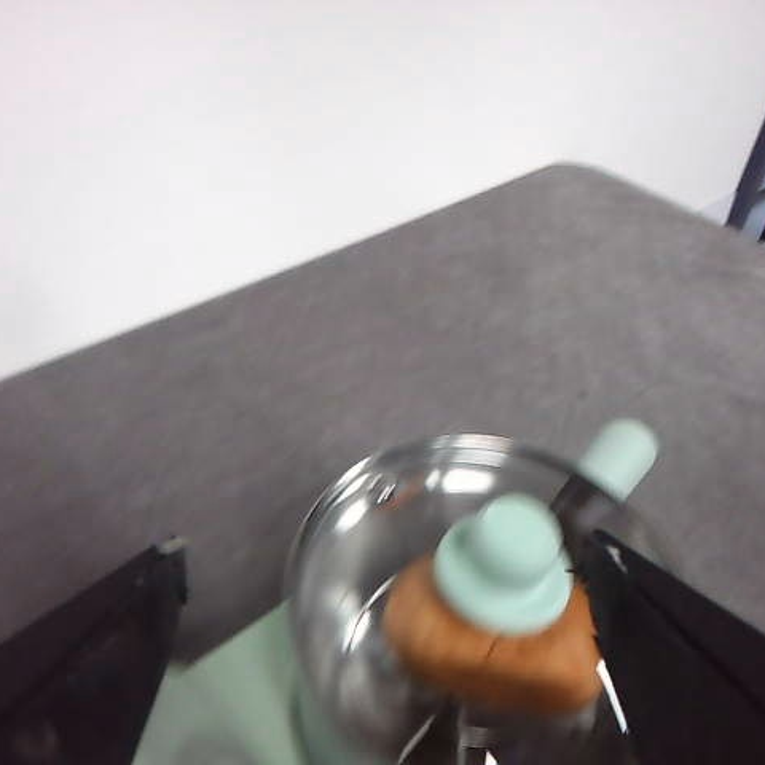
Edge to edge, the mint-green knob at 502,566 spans 4.5 cm.
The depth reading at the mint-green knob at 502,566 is 24.6 cm.
